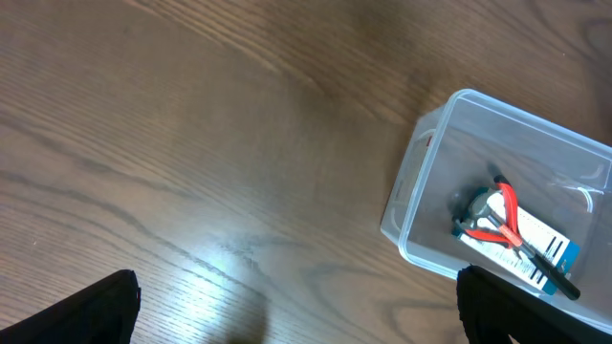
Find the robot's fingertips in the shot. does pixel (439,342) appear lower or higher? lower
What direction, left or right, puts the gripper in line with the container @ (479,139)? right
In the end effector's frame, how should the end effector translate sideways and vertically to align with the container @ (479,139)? 0.229 metres right, 0.068 metres down
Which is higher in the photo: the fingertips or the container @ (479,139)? the container @ (479,139)
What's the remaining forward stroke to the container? 0.321 metres
